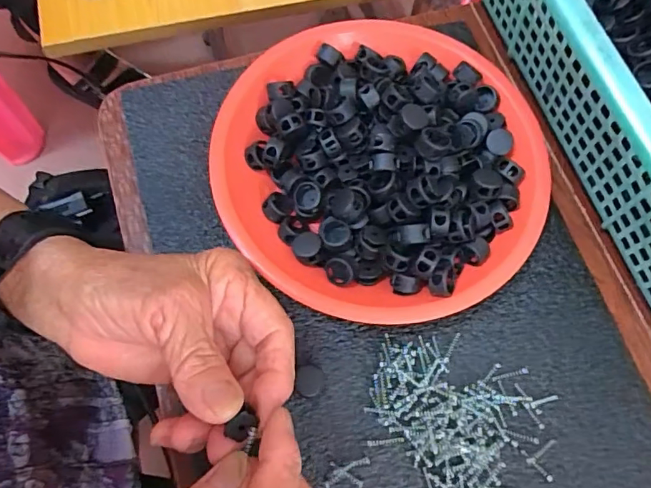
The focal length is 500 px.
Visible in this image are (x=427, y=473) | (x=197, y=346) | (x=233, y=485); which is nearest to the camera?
(x=233, y=485)

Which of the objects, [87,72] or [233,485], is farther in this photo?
[87,72]

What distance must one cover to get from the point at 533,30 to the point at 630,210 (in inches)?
5.13

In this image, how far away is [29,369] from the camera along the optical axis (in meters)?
0.315

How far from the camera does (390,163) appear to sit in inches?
10.90

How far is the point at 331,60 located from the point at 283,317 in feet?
0.569

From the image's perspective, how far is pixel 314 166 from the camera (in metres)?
0.294

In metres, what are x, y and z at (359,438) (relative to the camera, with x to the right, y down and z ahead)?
(0.018, 0.103, 0.264)

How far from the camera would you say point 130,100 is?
326mm

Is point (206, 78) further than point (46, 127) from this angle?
No

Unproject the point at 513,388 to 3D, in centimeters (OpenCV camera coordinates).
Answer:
(10.4, 8.0, 27.4)

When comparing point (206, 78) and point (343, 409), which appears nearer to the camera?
point (343, 409)

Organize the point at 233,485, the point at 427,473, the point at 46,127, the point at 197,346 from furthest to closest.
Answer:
the point at 46,127, the point at 427,473, the point at 197,346, the point at 233,485

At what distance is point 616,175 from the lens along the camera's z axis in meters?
0.283

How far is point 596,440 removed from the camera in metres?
0.270

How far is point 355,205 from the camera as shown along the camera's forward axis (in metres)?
0.274

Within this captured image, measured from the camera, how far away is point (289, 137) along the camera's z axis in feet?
0.967

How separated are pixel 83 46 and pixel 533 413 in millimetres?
421

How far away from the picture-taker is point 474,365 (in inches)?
11.02

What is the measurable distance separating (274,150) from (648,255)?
219mm

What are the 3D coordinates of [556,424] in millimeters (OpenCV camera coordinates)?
(126, 99, 270)

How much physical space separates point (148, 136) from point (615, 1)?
0.292 meters
